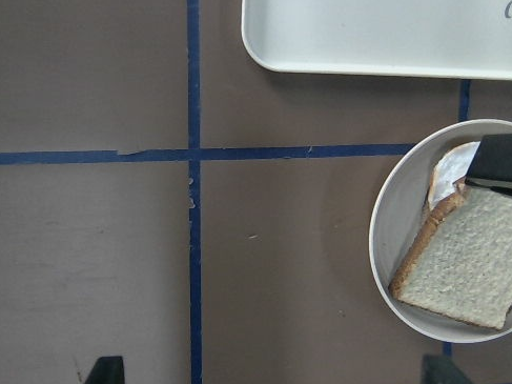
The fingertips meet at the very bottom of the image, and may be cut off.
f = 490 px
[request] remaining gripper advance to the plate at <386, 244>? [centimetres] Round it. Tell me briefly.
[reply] It's 28 centimeters.
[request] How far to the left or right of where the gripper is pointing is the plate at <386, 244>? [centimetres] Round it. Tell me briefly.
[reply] My estimate is 13 centimeters right.
